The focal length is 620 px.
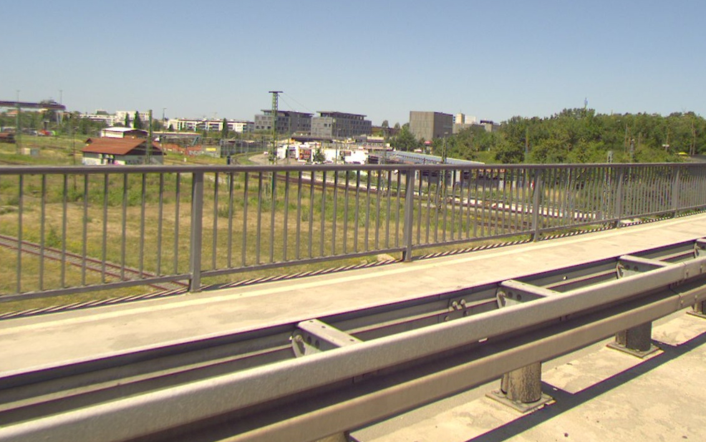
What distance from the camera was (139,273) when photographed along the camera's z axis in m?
42.6

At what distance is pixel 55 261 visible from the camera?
1707 inches

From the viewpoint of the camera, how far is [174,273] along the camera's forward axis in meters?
42.0

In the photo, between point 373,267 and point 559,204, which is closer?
point 559,204

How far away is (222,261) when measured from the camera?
4503 cm

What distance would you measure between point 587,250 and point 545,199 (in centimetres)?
91

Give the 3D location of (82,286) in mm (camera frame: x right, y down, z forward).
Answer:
(-15637, 3587, 37303)

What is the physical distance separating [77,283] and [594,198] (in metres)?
35.3

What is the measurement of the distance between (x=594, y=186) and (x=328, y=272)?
34453 mm

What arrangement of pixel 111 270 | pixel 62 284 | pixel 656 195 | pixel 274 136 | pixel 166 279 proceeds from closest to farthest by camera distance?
1. pixel 656 195
2. pixel 62 284
3. pixel 166 279
4. pixel 111 270
5. pixel 274 136

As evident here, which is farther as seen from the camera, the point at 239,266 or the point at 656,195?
the point at 239,266

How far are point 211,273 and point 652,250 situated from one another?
36642 millimetres

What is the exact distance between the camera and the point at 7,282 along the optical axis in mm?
37530

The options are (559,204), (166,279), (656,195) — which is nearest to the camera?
(559,204)

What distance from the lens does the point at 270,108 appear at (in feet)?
249

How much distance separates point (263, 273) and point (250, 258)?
467cm

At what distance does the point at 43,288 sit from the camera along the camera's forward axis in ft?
121

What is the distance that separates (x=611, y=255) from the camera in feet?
24.0

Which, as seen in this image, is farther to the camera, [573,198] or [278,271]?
[278,271]

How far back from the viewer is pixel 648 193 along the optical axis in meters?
10.2

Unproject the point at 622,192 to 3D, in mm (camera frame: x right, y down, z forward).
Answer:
(4248, -424, 9553)

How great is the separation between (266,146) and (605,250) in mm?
71330

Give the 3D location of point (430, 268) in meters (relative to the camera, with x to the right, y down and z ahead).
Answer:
(5.66, 3.29, 45.50)
